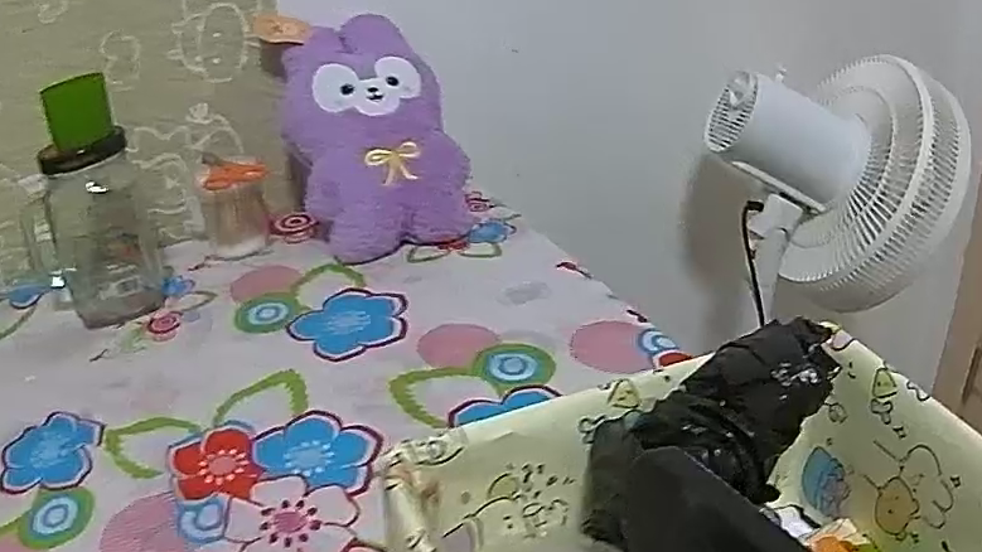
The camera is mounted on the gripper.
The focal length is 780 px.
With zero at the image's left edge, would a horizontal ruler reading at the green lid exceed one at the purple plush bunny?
no
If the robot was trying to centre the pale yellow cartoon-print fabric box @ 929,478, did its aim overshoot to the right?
no
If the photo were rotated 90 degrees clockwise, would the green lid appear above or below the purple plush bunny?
above
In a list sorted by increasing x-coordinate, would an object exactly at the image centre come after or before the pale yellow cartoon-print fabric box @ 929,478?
before
